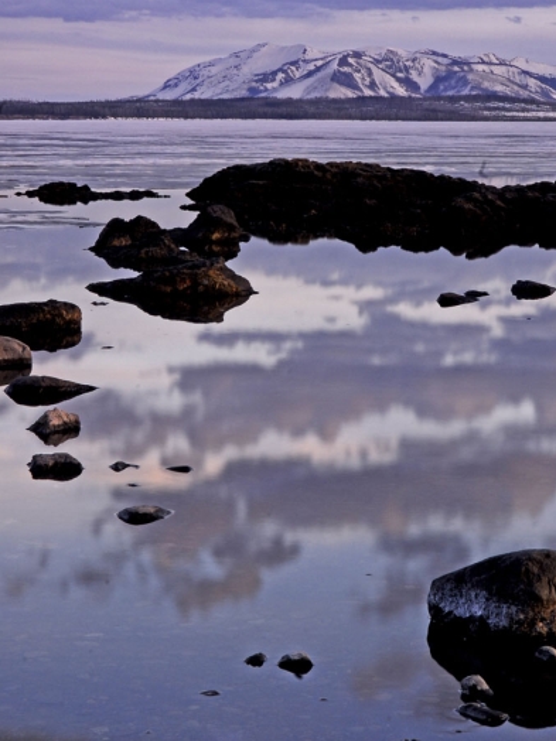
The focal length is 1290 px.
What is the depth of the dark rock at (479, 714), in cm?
796.1
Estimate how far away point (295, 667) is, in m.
8.375
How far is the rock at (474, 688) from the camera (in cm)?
829.7
